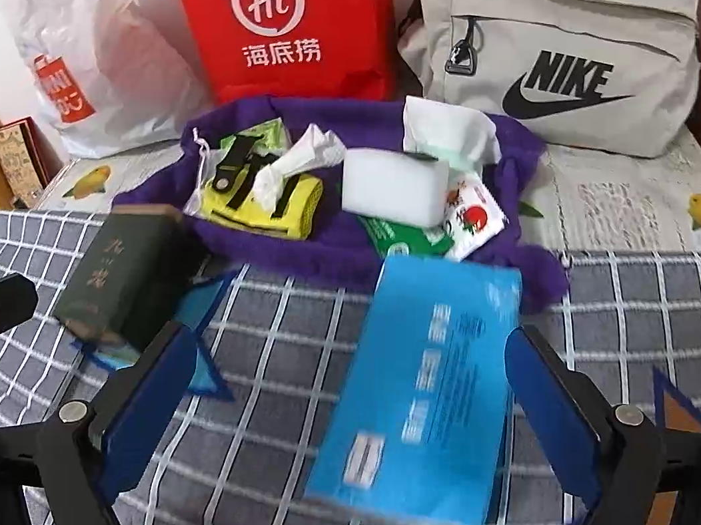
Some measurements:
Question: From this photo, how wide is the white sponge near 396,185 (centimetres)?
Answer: 5.4 centimetres.

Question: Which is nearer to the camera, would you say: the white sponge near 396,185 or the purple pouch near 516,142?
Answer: The white sponge.

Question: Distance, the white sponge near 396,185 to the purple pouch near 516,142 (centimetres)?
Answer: 14.3 centimetres.

